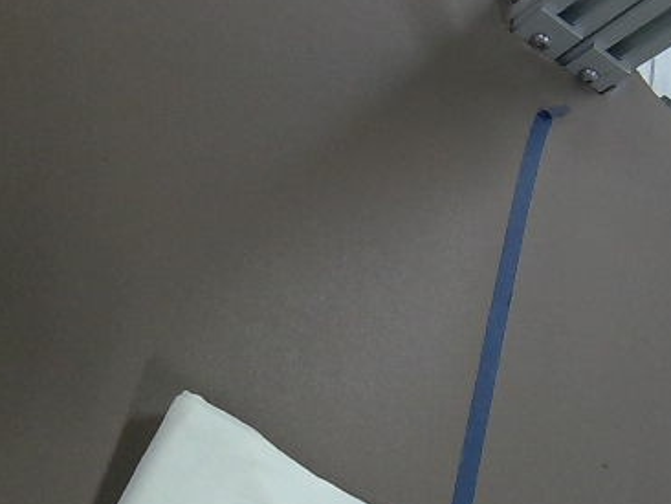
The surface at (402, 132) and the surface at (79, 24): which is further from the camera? the surface at (402, 132)
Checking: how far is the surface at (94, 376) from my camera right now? ~27.6 centimeters
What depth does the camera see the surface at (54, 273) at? ~28.0 centimeters
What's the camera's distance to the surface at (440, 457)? ~33.2 centimeters
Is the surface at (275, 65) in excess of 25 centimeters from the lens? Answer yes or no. yes
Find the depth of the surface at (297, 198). ~33.6 centimeters
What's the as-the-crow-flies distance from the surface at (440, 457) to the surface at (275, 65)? ~17.0 centimeters
